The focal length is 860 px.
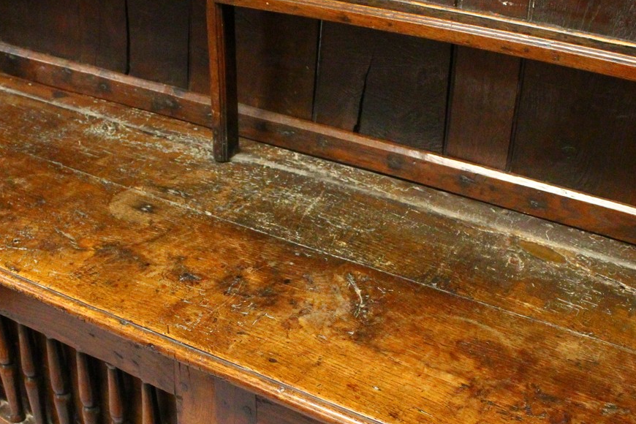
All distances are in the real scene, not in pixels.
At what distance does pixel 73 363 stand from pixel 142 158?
1.15 ft

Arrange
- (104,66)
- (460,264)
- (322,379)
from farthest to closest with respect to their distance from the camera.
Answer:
1. (104,66)
2. (460,264)
3. (322,379)

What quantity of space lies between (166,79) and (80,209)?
1.24ft

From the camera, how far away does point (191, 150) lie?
144 cm

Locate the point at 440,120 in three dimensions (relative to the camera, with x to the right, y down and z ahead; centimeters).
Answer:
(18, -14, 131)

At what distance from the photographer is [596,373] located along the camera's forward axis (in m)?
0.96

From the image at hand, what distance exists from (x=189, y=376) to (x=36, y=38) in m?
0.90

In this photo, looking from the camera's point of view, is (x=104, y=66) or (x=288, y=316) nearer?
(x=288, y=316)

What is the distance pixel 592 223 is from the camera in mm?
1220

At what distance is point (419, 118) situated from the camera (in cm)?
133

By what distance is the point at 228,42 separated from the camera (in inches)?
52.1

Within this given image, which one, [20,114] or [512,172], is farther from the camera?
[20,114]

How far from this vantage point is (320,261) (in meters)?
1.15

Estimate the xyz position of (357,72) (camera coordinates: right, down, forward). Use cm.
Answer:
(6, -22, 135)

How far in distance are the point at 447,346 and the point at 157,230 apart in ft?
1.49

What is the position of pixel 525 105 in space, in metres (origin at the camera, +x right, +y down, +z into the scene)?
(0.29, -0.15, 1.23)

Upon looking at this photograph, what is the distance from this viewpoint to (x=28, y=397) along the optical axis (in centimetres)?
135

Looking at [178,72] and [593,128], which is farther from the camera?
[178,72]

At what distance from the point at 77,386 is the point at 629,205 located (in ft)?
2.83

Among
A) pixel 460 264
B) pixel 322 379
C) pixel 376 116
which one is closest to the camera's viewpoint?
pixel 322 379

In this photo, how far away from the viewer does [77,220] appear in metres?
1.24

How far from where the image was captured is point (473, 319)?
1.04m

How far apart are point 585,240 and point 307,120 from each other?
0.49m
